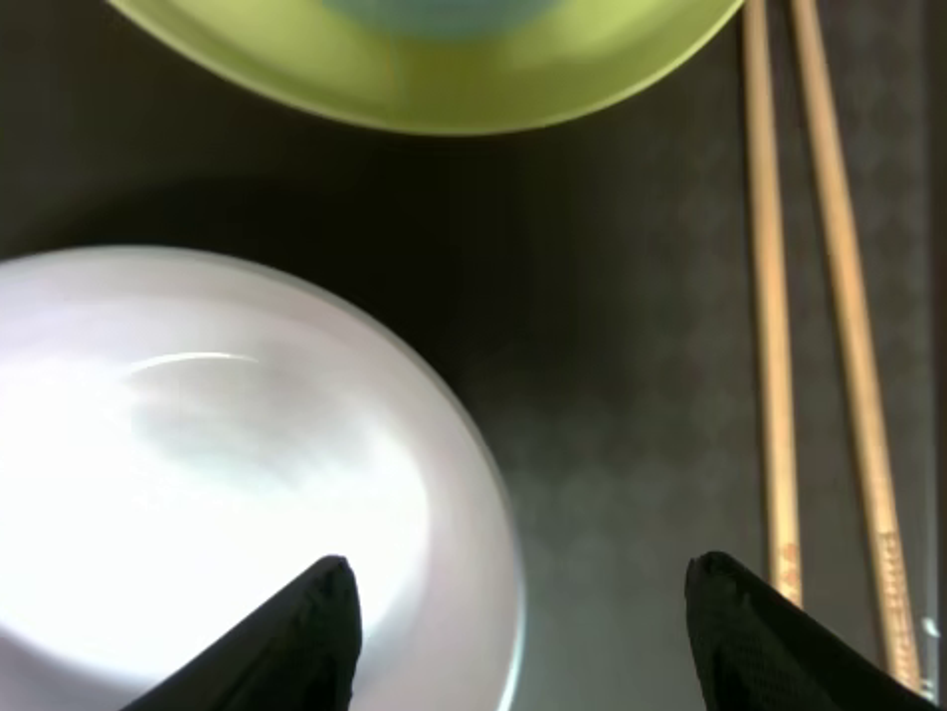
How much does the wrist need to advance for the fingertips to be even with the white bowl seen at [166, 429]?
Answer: Around 4.6 centimetres
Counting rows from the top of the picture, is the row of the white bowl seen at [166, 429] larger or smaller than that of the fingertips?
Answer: Smaller
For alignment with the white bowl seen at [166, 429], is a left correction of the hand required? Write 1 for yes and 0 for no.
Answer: 1
